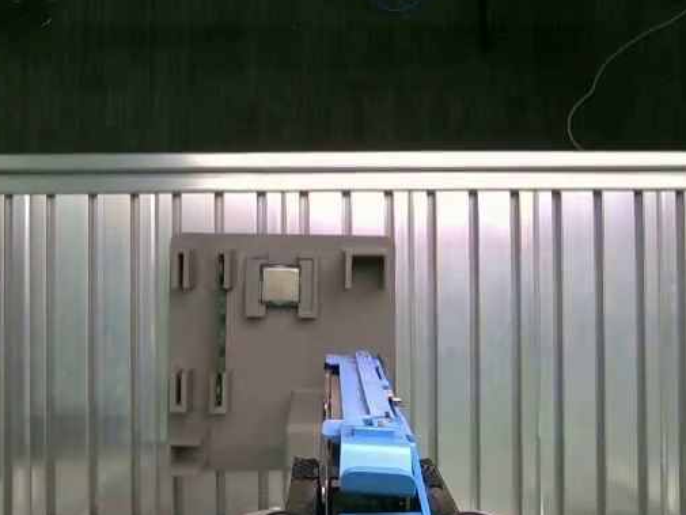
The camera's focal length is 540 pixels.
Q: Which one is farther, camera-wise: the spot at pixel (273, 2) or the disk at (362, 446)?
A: the spot at pixel (273, 2)
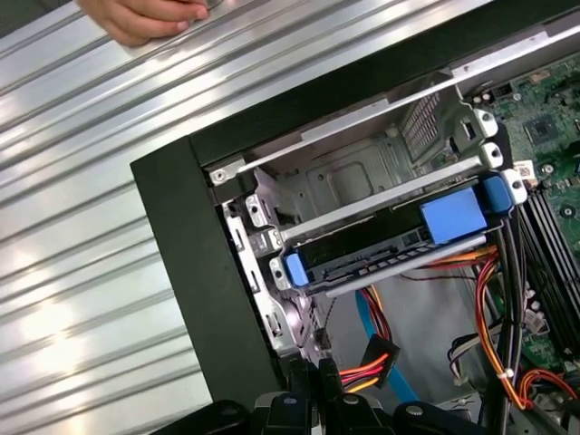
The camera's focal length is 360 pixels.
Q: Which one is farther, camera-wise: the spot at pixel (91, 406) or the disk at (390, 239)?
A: the spot at pixel (91, 406)
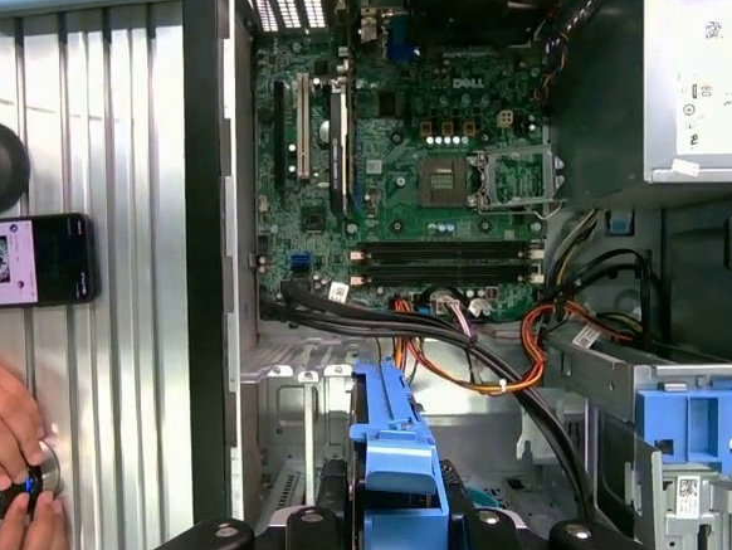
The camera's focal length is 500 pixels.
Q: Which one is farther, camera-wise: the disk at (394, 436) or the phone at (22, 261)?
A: the phone
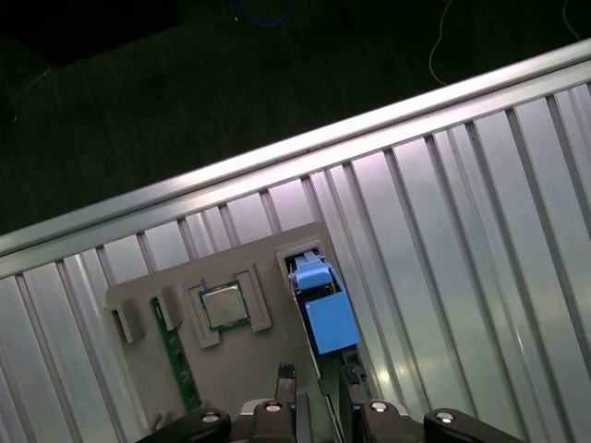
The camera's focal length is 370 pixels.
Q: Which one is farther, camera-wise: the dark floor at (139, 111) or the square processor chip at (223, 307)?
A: the dark floor
